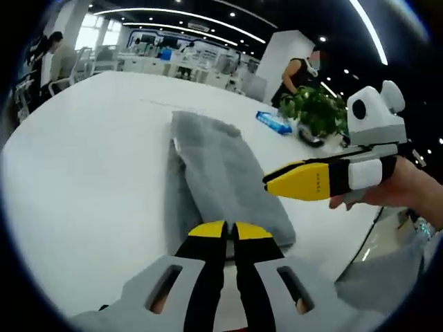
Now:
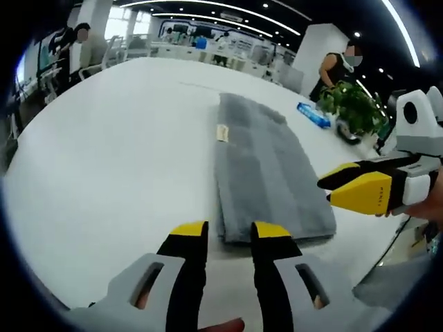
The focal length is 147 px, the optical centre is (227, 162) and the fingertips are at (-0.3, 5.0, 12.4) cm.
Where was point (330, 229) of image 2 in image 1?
[290, 237]
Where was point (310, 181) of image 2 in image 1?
[262, 192]
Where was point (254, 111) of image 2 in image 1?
[206, 126]
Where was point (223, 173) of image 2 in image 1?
[172, 191]
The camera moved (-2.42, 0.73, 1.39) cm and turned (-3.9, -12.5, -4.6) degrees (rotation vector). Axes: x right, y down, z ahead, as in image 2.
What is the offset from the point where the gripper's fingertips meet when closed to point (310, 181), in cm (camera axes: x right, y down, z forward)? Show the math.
Match in image 1: (262, 192)
Lens distortion: too large to triangulate
Depth by eye ≈ 22.0 cm
Right of the camera ≈ 14.1 cm
Down from the camera ≈ 3.2 cm
From the fingertips = (right, down, depth) − fingertips = (14.1, 3.2, 22.0) − (-0.3, 5.0, 12.4) = (14.4, -1.8, 9.6) cm
Would the fingertips close on that exact spot? no
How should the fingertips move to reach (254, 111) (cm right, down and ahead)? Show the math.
Match in image 1: (206, 126)
Lens distortion: too large to triangulate
Depth by eye ≈ 29.0 cm
Right of the camera ≈ 5.6 cm
Down from the camera ≈ -10.7 cm
From the fingertips = (right, down, depth) − fingertips = (5.6, -10.7, 29.0) − (-0.3, 5.0, 12.4) = (5.9, -15.7, 16.6) cm
Would the fingertips close on that exact spot? no
